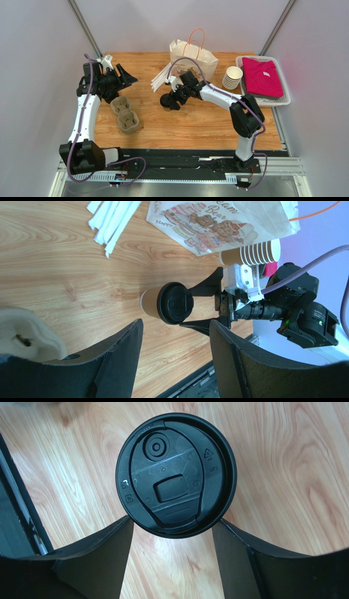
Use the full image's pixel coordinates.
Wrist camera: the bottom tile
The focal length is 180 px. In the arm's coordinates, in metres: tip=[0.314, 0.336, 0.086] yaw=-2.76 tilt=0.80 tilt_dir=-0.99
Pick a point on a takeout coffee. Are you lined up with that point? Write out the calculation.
Takeout coffee: pixel (176, 474)
Spot straight below the gripper: (171, 520)
Gap right in the picture ~ 0.010 m
Gap up in the picture ~ 0.036 m
Picture right, in the arm's axes = (cos(yaw), sin(yaw)) = (cos(-2.76), sin(-2.76)) = (-0.928, -0.372)
Picture up, in the arm's axes = (-sin(yaw), cos(yaw)) = (0.372, -0.928)
Move = gap right * picture right + gap up * picture up = 0.010 * (-0.928, -0.372) + 0.036 * (0.372, -0.928) = (0.004, -0.037) m
Target = tip + move = (0.314, 0.336) + (0.004, -0.037) = (0.318, 0.299) m
Length of the move = sqrt(0.004**2 + (-0.037)**2) = 0.037 m
Lined up (within 0.02 m)? 0.037 >= 0.02, so no
